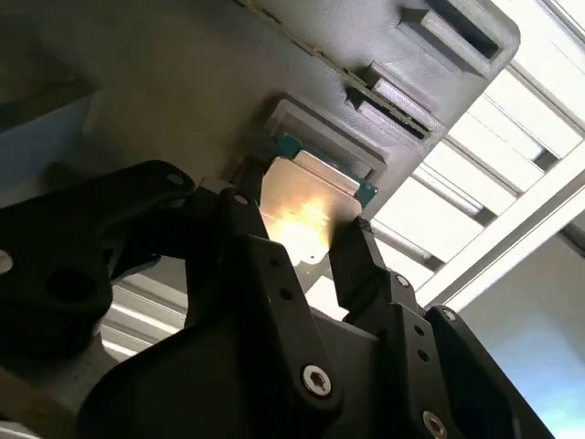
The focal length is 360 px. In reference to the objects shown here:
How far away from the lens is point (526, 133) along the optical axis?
0.18m

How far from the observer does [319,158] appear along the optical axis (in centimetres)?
14.1

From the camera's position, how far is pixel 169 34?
148 mm

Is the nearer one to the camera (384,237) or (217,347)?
(217,347)

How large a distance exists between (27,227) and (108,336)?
0.21 m

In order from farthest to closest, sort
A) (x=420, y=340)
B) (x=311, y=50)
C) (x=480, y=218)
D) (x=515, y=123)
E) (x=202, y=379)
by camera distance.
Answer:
(x=480, y=218), (x=515, y=123), (x=311, y=50), (x=420, y=340), (x=202, y=379)

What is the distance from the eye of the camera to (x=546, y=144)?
180mm

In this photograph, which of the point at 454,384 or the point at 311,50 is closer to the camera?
the point at 454,384

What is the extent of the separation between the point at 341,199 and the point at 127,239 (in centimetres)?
8.2

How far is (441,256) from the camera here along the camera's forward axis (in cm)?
21.6

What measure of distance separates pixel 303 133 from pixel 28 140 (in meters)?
0.10

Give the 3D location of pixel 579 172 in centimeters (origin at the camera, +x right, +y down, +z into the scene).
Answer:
(15.1, -2.4, 18.9)

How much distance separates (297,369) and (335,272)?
0.292 ft

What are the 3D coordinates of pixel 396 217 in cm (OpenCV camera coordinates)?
(5.8, -0.1, 20.2)

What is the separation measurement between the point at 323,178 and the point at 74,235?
92 millimetres

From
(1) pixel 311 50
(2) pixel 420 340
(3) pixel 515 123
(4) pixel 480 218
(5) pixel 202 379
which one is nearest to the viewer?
(5) pixel 202 379

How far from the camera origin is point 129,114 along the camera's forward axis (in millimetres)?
165

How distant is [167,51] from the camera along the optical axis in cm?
15.1

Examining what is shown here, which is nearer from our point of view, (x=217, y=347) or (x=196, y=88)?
(x=217, y=347)

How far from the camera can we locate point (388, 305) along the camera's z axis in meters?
0.10

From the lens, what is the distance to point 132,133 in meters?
0.17

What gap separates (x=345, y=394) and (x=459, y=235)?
0.17 metres

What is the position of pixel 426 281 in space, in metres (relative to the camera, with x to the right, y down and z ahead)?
(0.085, 0.039, 0.227)
